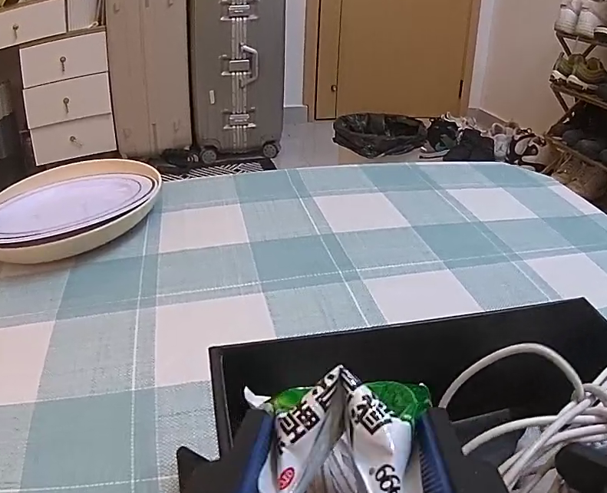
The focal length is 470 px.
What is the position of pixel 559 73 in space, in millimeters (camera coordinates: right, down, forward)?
(911, -661, 1462)

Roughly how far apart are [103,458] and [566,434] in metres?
0.207

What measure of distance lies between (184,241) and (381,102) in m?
2.201

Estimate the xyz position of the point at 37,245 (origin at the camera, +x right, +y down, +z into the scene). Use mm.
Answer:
(-211, -6, 333)

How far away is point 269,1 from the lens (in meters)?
1.545

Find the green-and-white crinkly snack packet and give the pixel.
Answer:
[351, 466]

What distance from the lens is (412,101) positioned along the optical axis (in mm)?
2433

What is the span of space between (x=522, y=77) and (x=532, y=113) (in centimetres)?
19.3

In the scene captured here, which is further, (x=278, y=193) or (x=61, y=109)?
(x=61, y=109)

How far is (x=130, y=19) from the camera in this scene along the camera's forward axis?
4.838 ft

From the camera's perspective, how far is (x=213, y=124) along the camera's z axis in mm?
1748

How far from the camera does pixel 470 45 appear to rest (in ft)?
7.590

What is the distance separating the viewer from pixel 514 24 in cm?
203.0

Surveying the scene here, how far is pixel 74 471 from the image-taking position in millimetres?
195

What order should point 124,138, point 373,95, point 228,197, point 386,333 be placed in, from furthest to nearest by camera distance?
1. point 373,95
2. point 124,138
3. point 228,197
4. point 386,333

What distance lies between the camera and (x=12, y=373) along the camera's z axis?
0.251m

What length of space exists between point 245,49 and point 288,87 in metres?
0.650
